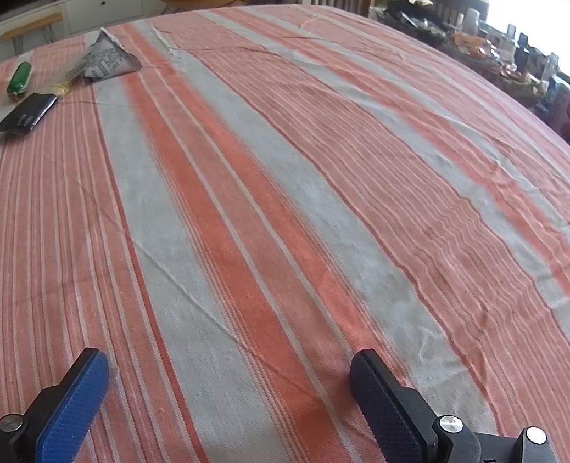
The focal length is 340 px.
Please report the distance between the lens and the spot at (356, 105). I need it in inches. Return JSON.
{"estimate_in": 10.1}
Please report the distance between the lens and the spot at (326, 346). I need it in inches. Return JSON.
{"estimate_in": 4.8}
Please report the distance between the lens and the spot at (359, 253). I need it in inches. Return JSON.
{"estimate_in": 6.1}
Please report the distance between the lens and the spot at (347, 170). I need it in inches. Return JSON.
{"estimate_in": 7.7}
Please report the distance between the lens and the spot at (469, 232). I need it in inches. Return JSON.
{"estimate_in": 6.9}
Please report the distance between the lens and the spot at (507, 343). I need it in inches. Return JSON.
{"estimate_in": 5.1}
